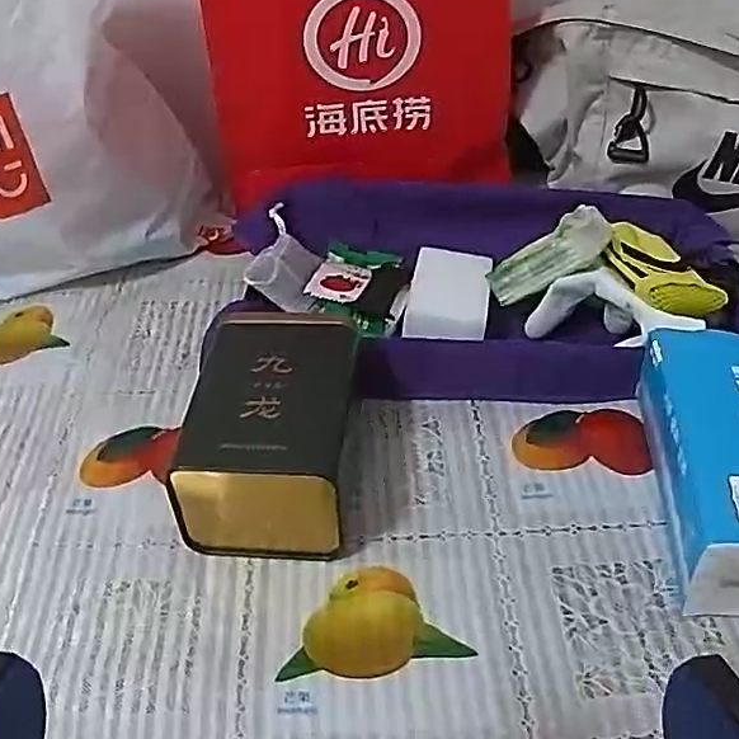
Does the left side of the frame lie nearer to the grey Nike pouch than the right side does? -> No.
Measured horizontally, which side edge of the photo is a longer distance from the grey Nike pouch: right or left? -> Left.
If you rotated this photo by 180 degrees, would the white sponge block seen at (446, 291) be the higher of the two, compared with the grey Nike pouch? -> Yes.
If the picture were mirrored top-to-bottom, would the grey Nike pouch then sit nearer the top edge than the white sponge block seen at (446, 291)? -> No.
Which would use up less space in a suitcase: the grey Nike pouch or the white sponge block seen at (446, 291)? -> The white sponge block.
